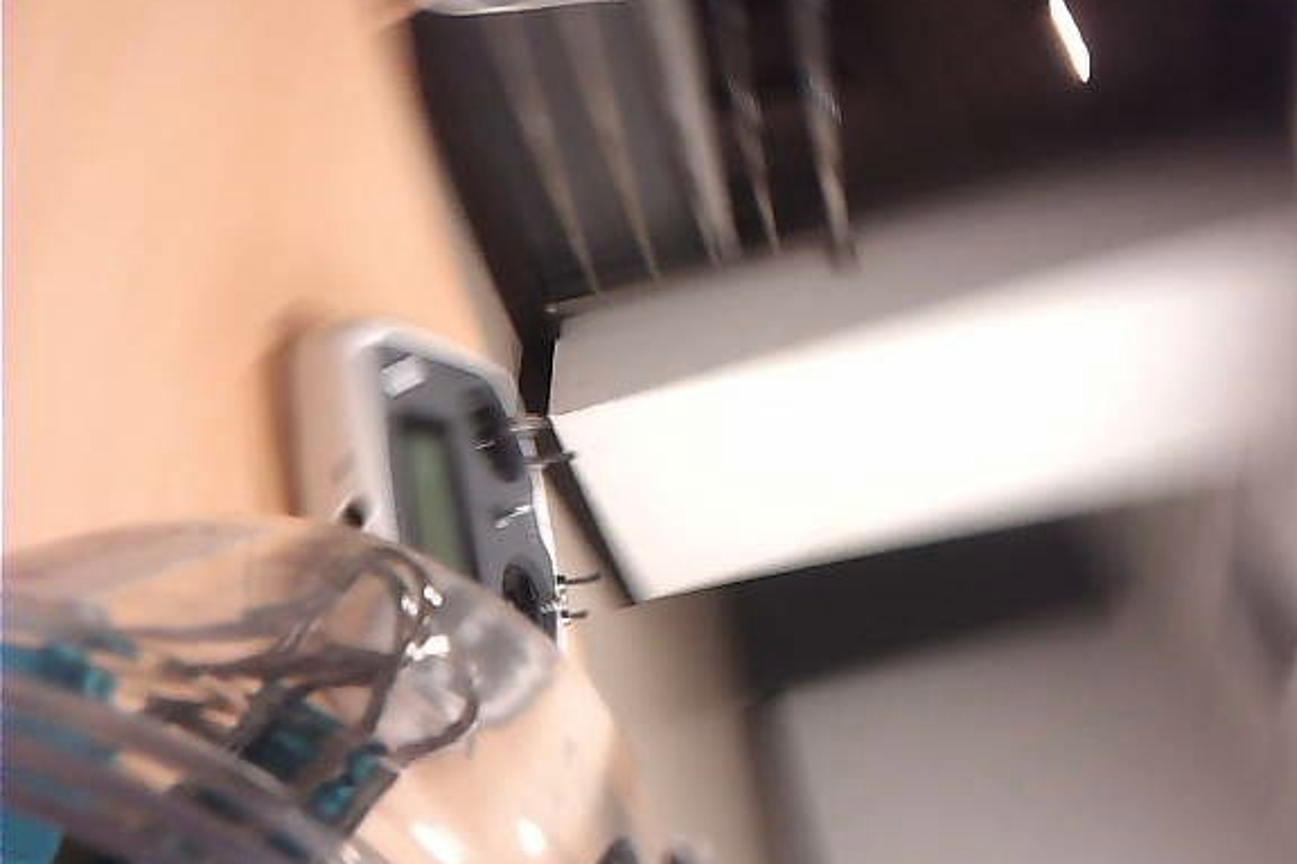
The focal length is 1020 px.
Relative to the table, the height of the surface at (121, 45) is 0.0 centimetres.
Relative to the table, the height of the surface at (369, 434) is 4.5 centimetres.
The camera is 21.5 centimetres above the table.
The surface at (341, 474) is 3.6 centimetres above the table.
